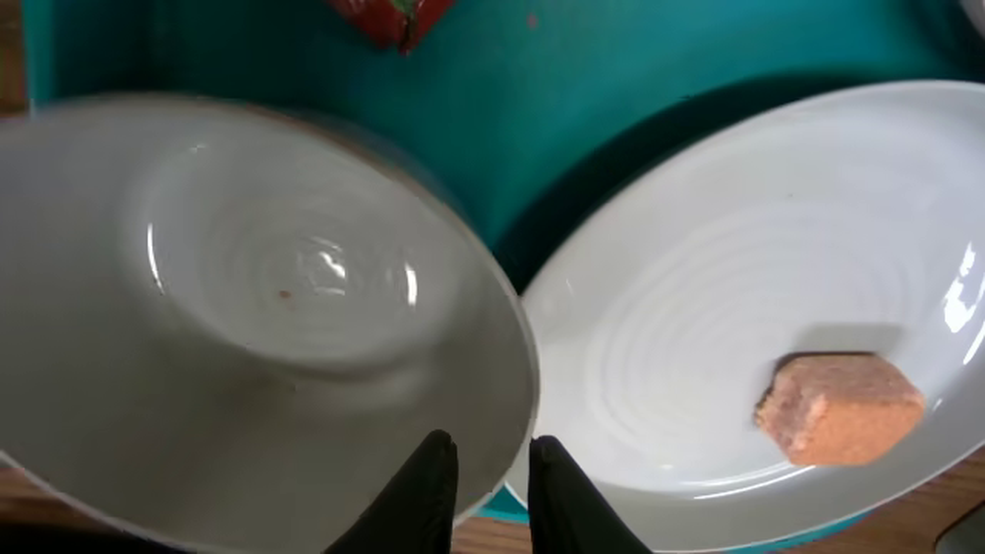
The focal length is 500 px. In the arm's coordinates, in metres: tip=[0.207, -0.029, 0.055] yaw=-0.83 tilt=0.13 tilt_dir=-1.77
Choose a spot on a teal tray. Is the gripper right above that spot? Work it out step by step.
Teal tray: at (277, 56)
Going straight down, the gripper lands at: (479, 328)
Offset right in the picture ≈ -0.043 m
Offset up in the picture ≈ 0.062 m
Picture right, in the arm's axes = (cos(yaw), sin(yaw)) = (cos(-0.83), sin(-0.83)) = (0.675, -0.738)
Picture up, in the arm's axes = (-sin(yaw), cos(yaw)) = (0.738, 0.675)
Move = offset right × picture right + offset up × picture up = -0.043 × (0.675, -0.738) + 0.062 × (0.738, 0.675) = (0.017, 0.074) m
Goal = tip + move = (0.207, -0.029) + (0.017, 0.074) = (0.224, 0.045) m
Length of the move = √(0.017² + 0.074²) = 0.076 m
Lined up (within 0.02 m)? 0.076 ≥ 0.02, so no
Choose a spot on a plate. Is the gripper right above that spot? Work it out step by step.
Plate: at (694, 308)
Going straight down, the gripper lands at: (479, 328)
Offset right in the picture ≈ 0.069 m
Offset up in the picture ≈ -0.012 m (measured parallel to the ground, though from here the point appears above the landing spot)
Picture right, in the arm's axes = (cos(yaw), sin(yaw)) = (cos(-0.83), sin(-0.83)) = (0.675, -0.738)
Picture up, in the arm's axes = (-sin(yaw), cos(yaw)) = (0.738, 0.675)
Move = offset right × picture right + offset up × picture up = 0.069 × (0.675, -0.738) + (-0.012) × (0.738, 0.675) = (0.038, -0.059) m
Goal = tip + move = (0.207, -0.029) + (0.038, -0.059) = (0.245, -0.088) m
Length of the move = √(0.038² + (-0.059)²) = 0.070 m
Lined up (within 0.02 m)? 0.070 ≥ 0.02, so no
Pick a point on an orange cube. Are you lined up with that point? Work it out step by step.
Orange cube: at (839, 408)
Going straight down, the gripper lands at: (479, 328)
Offset right in the picture ≈ 0.114 m
Offset up in the picture ≈ -0.037 m
Picture right, in the arm's axes = (cos(yaw), sin(yaw)) = (cos(-0.83), sin(-0.83)) = (0.675, -0.738)
Picture up, in the arm's axes = (-sin(yaw), cos(yaw)) = (0.738, 0.675)
Move = offset right × picture right + offset up × picture up = 0.114 × (0.675, -0.738) + (-0.037) × (0.738, 0.675) = (0.050, -0.109) m
Goal = tip + move = (0.207, -0.029) + (0.050, -0.109) = (0.257, -0.138) m
Length of the move = √(0.050² + (-0.109)²) = 0.120 m
Lined up (within 0.02 m)? 0.120 ≥ 0.02, so no
